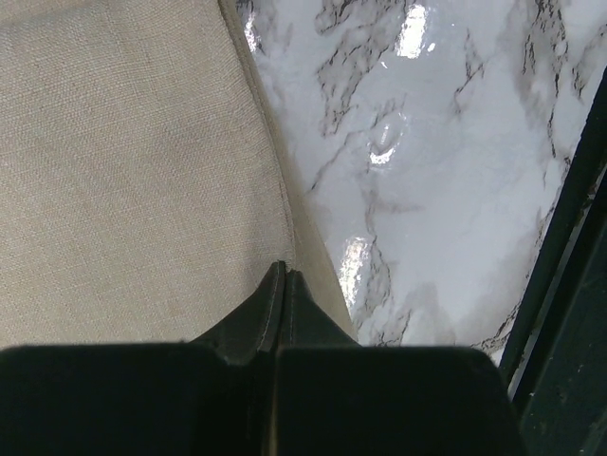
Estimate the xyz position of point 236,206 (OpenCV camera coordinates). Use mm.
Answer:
(-29, -11, 158)

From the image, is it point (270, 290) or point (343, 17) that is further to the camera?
point (343, 17)

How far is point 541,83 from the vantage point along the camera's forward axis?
0.535 feet

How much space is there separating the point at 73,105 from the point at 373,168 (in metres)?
0.12

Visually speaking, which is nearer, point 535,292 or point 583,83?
point 583,83

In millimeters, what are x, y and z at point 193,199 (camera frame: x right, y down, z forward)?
(-47, -14, 155)

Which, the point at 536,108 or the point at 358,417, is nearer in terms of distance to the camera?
the point at 358,417

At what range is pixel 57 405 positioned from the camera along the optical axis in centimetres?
3.0

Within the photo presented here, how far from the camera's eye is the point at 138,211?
154 millimetres

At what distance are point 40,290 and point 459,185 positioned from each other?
19.1 centimetres

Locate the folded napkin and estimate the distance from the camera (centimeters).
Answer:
(133, 170), 15.1 centimeters

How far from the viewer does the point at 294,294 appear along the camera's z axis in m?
0.11

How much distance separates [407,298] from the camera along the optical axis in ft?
0.59

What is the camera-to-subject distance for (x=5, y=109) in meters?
0.14

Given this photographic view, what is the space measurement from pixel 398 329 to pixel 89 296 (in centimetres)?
14.3

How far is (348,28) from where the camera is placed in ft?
0.50

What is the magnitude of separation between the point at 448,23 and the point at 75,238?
18.2cm

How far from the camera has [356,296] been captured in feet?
0.58
